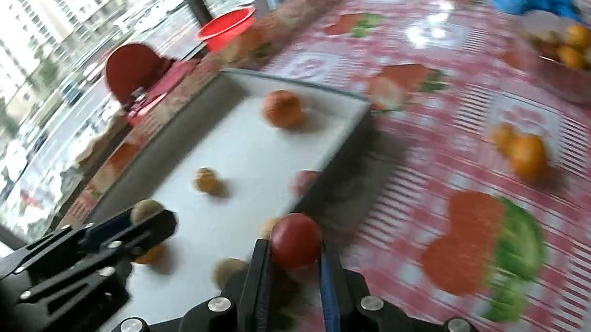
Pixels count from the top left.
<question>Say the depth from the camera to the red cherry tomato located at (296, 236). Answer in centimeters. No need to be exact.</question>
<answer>Its depth is about 11 cm.</answer>
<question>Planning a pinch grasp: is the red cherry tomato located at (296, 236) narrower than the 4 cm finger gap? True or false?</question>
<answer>true</answer>
